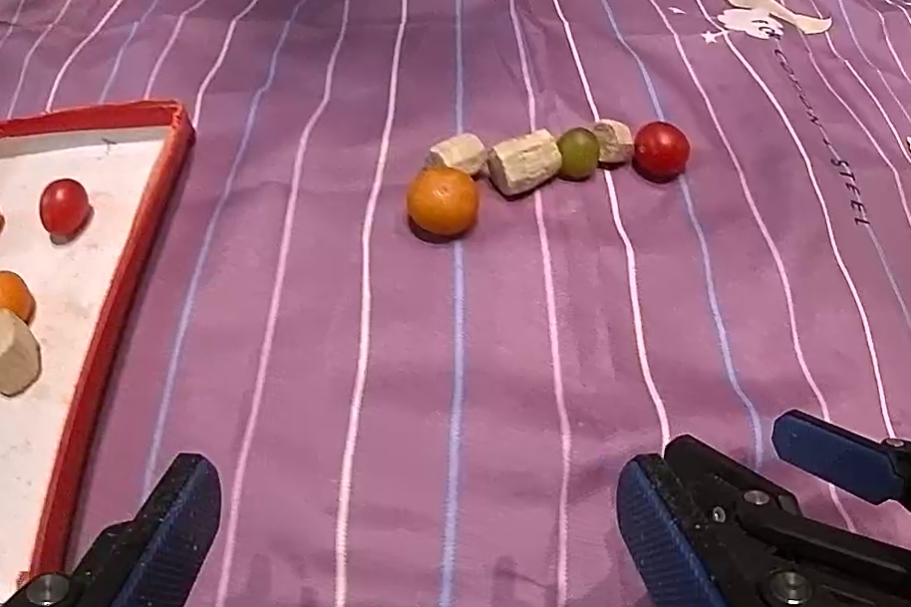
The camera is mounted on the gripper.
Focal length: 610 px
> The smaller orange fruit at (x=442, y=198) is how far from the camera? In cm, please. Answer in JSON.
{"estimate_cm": 28.8}
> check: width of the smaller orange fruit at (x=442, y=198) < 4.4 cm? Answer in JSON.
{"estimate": true}
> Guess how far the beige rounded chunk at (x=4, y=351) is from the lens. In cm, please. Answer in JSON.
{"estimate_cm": 24.4}
